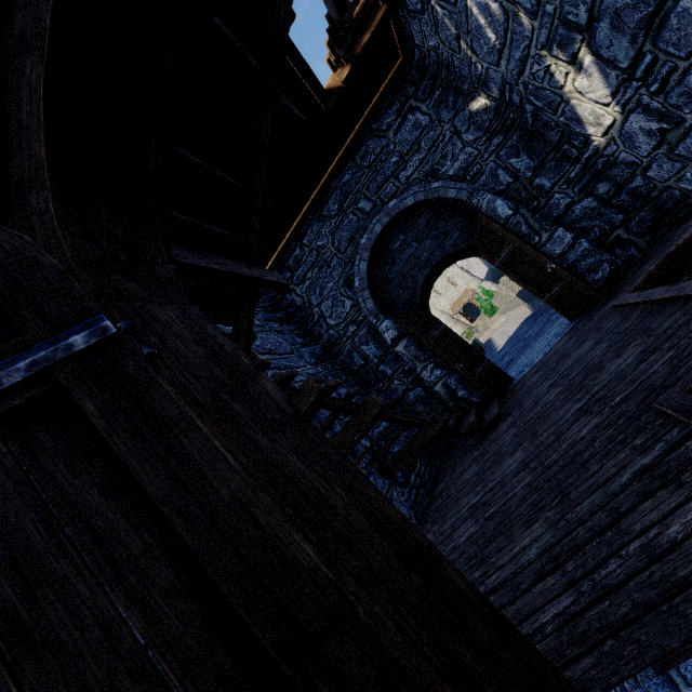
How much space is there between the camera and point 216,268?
7.42 feet

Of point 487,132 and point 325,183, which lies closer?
point 487,132

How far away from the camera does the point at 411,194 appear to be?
719 cm

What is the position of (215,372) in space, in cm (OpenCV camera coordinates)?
(-37, 8, 99)

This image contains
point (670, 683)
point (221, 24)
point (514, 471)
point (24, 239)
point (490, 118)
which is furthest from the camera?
point (490, 118)

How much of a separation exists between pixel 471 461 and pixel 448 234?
4.72 m

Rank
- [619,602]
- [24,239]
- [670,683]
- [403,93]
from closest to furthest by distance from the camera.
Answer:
[24,239] < [670,683] < [619,602] < [403,93]

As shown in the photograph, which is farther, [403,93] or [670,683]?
[403,93]

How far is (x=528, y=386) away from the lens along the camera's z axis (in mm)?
5762

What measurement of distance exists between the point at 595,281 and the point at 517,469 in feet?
14.2

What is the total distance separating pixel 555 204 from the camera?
636 centimetres

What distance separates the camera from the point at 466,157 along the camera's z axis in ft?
22.5

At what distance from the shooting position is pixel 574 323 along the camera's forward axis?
646 cm

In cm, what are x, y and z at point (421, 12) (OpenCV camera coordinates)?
(123, -547, 568)

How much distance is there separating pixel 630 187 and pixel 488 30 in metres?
3.40

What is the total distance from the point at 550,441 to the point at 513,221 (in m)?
4.57

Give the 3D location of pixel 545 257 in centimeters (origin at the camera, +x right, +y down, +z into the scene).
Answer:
(358, -158, 621)

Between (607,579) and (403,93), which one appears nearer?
(607,579)

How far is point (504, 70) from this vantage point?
5539 millimetres

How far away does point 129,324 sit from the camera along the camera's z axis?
860 mm

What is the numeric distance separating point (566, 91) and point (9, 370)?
22.7 feet

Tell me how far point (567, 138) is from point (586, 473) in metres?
6.02

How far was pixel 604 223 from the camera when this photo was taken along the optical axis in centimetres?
610
